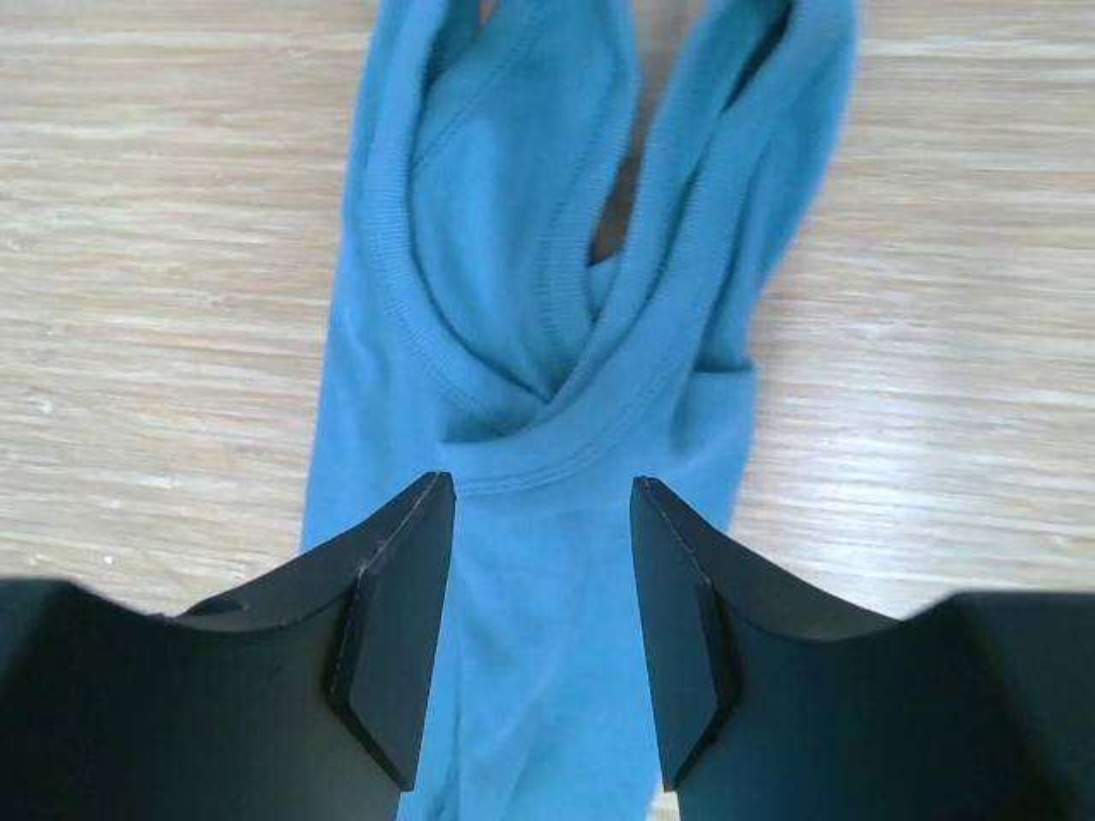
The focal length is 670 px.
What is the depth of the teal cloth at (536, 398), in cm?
24.5
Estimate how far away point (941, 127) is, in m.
0.213
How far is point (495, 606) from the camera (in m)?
0.257
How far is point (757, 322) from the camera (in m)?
0.233
